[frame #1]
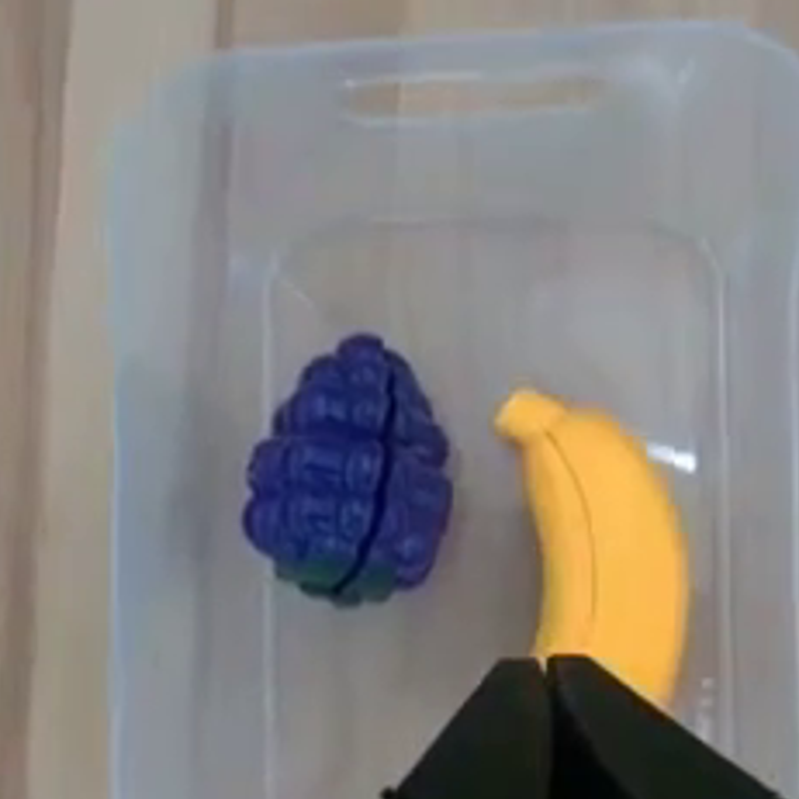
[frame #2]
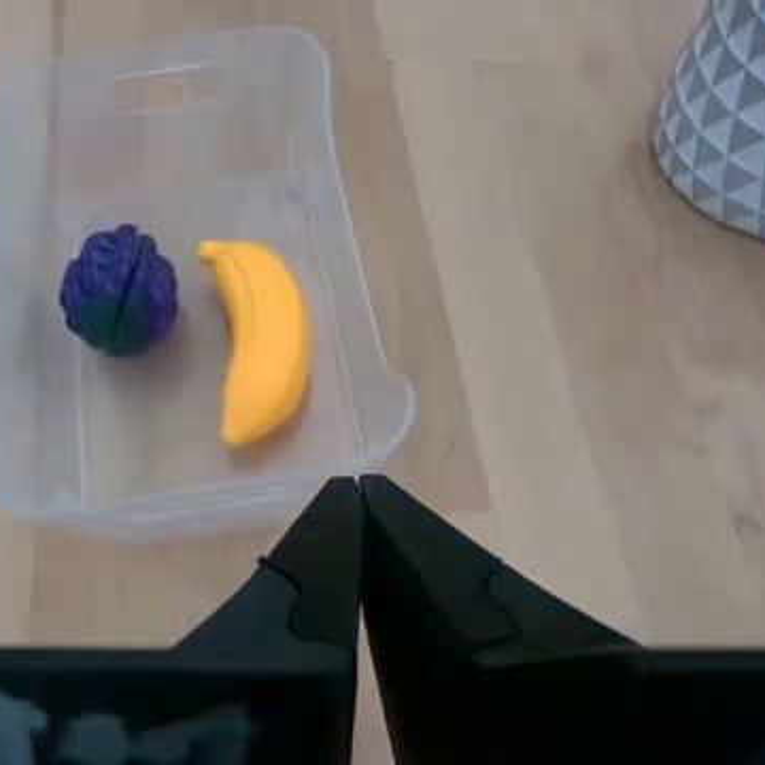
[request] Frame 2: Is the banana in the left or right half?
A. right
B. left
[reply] B.
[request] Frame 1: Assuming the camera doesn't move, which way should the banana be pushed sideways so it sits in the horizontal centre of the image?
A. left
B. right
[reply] A.
